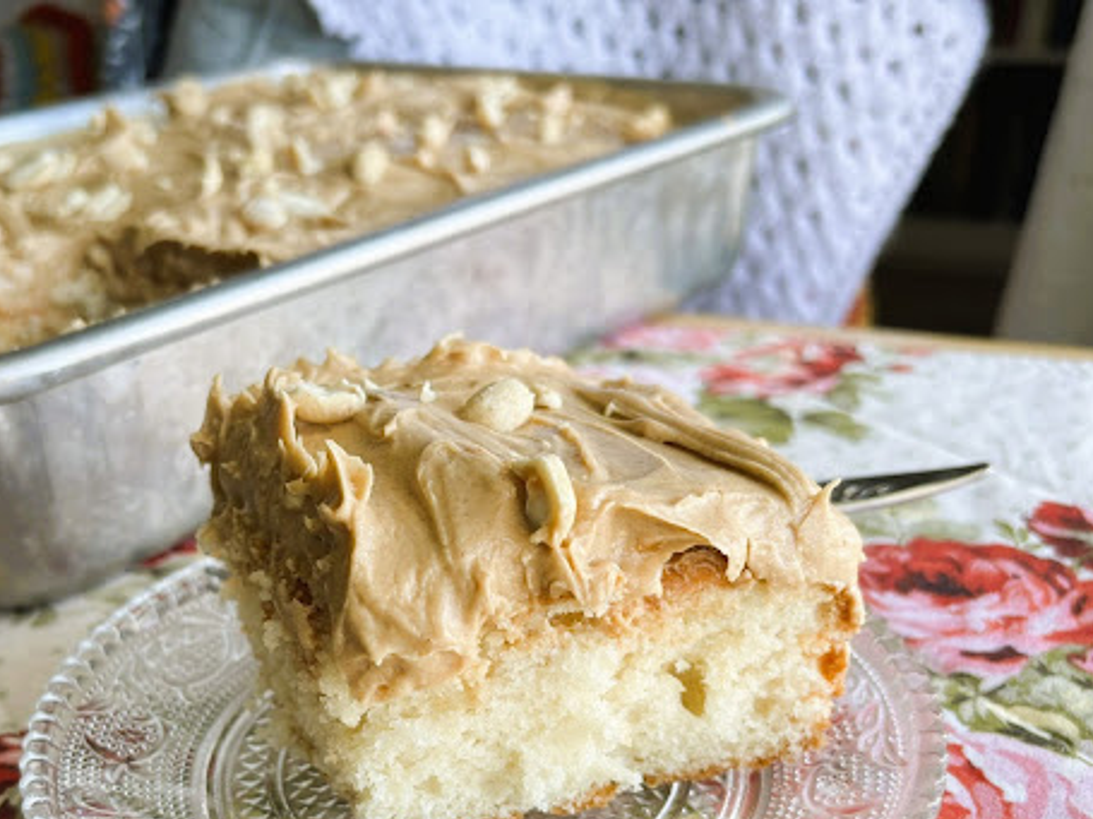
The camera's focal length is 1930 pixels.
Query: Of the two, the slice of cake and the silver fork, which one is farther back? Answer in a sentence.
Result: Checking the slice of cake against the silver fork, the farther from the camera turns out to be the silver fork.
Query: Can you estimate how far the silver fork at pixel <902, 486> is from the slice of cake at pixel <520, 584>? Answer in a sentence.
Result: A string stretched from the slice of cake at pixel <520, 584> to the silver fork at pixel <902, 486> would measure 144 millimetres.
